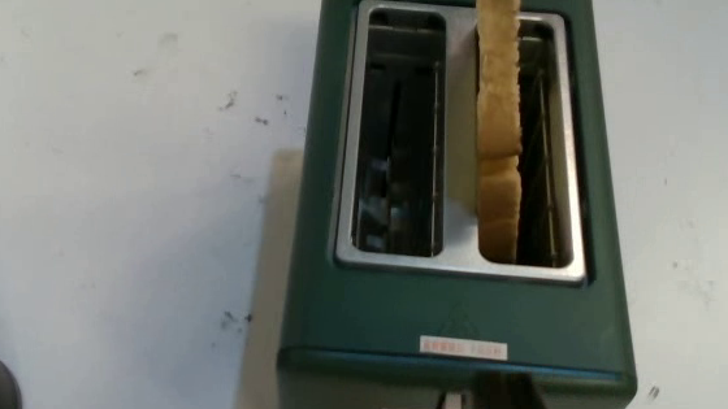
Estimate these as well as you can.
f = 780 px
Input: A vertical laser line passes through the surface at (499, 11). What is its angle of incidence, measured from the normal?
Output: 15°
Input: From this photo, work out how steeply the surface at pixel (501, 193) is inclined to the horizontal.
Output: 73°
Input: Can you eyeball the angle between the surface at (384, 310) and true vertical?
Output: 87°
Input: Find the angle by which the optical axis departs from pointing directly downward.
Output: 36°
